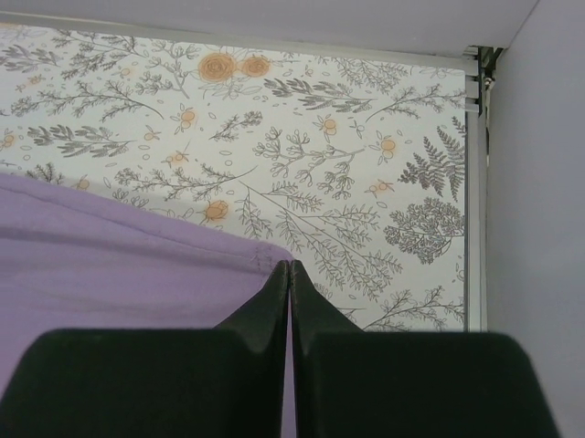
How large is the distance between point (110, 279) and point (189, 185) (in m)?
0.102

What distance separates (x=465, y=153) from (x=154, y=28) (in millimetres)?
360

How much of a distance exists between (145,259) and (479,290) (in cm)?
26.6

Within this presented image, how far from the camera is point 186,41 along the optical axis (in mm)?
389

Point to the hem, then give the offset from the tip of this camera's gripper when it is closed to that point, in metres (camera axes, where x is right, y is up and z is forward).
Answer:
(140, 219), offset (-0.121, 0.022, 0.139)

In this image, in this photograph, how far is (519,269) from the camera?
0.915 ft

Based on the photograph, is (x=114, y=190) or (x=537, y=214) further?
(x=114, y=190)

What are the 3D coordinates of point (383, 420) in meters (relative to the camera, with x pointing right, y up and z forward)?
(0.007, -0.016, 0.029)

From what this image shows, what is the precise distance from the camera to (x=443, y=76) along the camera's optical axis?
1.171 feet

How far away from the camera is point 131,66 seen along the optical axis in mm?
376

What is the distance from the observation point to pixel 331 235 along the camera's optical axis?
0.987 ft

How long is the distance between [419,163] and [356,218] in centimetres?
7.9

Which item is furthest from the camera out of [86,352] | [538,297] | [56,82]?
[56,82]

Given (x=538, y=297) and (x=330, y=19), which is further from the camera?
(x=330, y=19)

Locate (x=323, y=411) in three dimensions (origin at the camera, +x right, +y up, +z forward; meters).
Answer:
(0.003, -0.016, 0.030)

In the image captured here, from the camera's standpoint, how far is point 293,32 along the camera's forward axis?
15.62 inches

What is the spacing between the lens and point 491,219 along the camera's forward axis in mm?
307

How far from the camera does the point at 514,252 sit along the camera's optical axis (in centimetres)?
28.7
